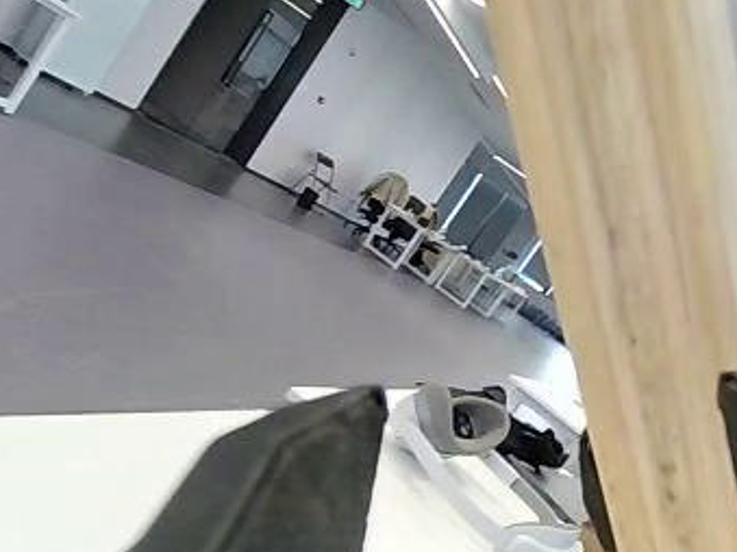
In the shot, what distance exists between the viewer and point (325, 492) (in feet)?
0.264

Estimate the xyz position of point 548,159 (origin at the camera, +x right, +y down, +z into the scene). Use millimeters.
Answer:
(32, -21, 119)

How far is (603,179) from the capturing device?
114mm

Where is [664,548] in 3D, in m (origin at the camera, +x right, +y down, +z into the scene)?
(0.059, 0.055, 0.119)

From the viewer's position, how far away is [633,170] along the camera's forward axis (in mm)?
112

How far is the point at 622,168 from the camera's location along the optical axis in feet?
0.369

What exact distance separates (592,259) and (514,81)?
0.035 meters

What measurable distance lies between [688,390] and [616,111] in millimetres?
51

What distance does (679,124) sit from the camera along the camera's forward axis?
10.9 cm

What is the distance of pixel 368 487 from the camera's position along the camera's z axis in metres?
0.097

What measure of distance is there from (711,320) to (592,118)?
42 millimetres

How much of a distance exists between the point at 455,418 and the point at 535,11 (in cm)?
79.0

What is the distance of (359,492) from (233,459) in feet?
0.085

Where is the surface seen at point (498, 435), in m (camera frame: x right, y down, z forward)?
(0.170, 0.212, 0.850)

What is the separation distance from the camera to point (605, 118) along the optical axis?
0.113 metres

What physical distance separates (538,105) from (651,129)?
0.067ft

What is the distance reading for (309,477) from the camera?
76mm

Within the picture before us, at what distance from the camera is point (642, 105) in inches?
4.36
